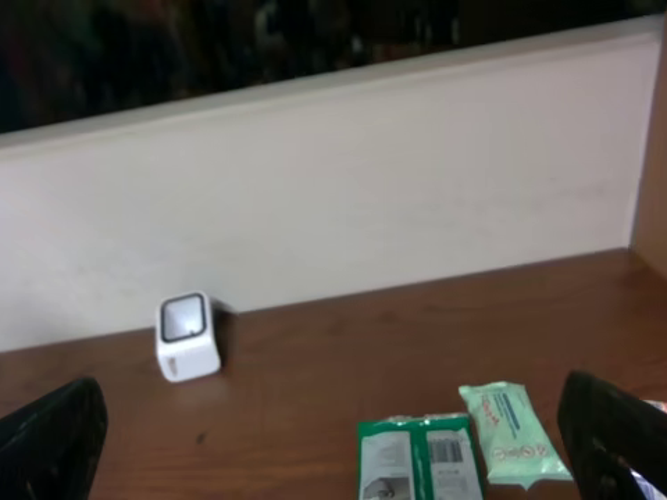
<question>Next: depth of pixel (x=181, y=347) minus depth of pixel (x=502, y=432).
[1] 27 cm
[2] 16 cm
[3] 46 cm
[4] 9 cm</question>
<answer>2</answer>
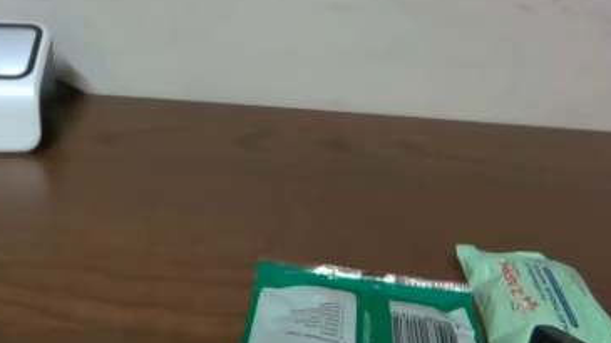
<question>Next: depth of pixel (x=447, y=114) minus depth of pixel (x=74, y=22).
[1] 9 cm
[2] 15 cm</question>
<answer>1</answer>
